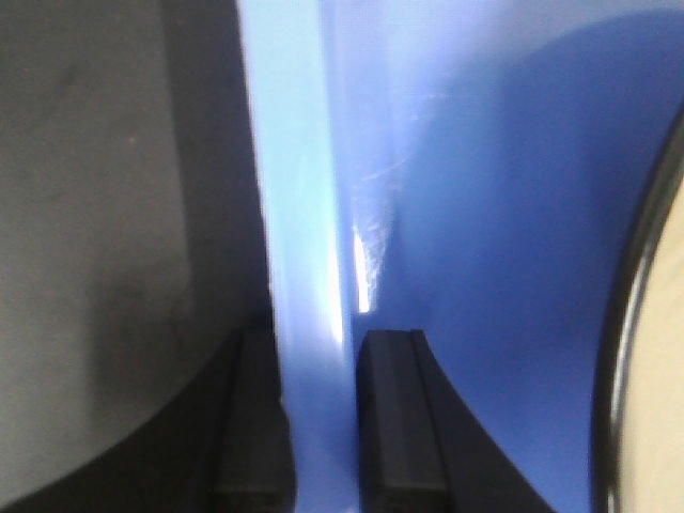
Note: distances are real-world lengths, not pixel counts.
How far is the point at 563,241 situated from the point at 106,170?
0.11m

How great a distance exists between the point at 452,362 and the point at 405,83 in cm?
7.1

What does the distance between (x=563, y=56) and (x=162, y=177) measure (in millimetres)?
105

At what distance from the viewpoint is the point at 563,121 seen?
5.27 inches

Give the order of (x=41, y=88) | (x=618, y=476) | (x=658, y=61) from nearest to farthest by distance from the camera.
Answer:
(x=618, y=476) → (x=41, y=88) → (x=658, y=61)

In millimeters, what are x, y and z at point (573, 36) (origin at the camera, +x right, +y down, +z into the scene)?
(63, -51, 137)

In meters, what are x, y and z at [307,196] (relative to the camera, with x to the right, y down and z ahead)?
(-0.004, -0.007, 0.095)

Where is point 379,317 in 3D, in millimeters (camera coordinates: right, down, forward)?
(13, 21, 136)

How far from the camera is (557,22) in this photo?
136 millimetres

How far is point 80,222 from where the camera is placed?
0.12 metres

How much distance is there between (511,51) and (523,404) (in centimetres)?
9.0

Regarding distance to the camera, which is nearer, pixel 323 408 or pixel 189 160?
pixel 323 408

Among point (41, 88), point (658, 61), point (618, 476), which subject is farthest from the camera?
point (658, 61)

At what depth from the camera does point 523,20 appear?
134 millimetres

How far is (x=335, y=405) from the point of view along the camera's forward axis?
0.310 feet

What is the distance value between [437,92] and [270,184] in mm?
53

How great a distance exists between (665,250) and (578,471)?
79mm

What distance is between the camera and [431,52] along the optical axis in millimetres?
128

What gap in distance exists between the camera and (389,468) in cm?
7.2

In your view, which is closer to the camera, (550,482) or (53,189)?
(53,189)

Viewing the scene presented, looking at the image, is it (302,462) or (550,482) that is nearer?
(302,462)

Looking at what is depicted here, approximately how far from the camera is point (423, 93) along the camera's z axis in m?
0.12

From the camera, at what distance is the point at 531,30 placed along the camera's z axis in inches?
5.30
